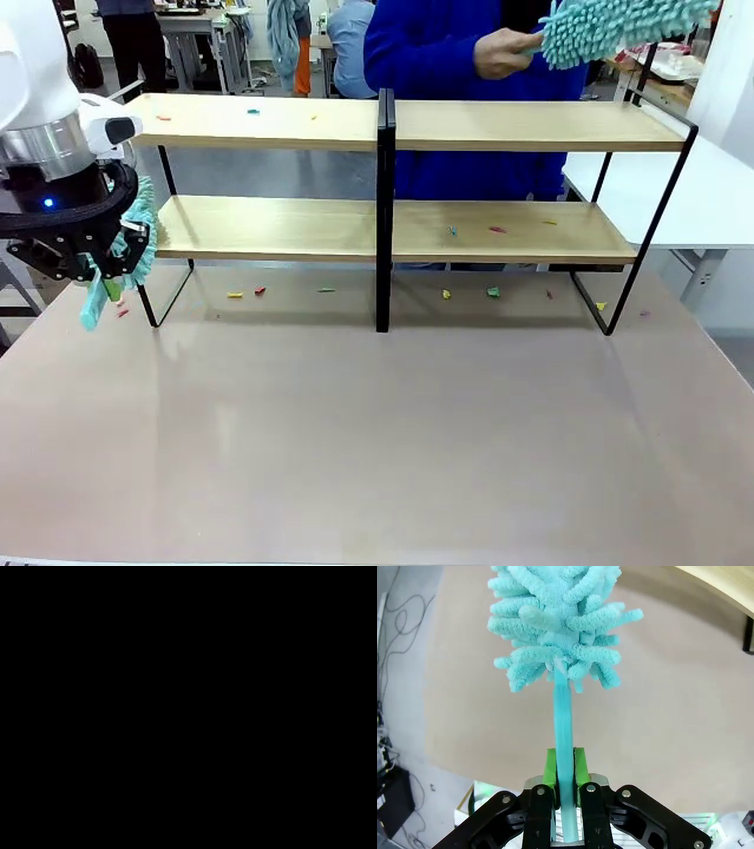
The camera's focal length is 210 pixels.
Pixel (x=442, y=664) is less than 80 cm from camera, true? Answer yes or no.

Yes.

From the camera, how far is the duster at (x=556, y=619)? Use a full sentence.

From where the picture was taken, the duster at (x=556, y=619) is about 9.7 cm away.

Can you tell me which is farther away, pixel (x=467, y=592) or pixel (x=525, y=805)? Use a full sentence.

Of pixel (x=467, y=592) and pixel (x=525, y=805), the more distant from the viewpoint is pixel (x=467, y=592).

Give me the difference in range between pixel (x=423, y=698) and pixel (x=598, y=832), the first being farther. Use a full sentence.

The offset in depth of pixel (x=423, y=698) relative to pixel (x=598, y=832) is 28.9 cm.

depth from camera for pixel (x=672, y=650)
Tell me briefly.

The camera depth at pixel (x=672, y=650) is 32.9 cm.

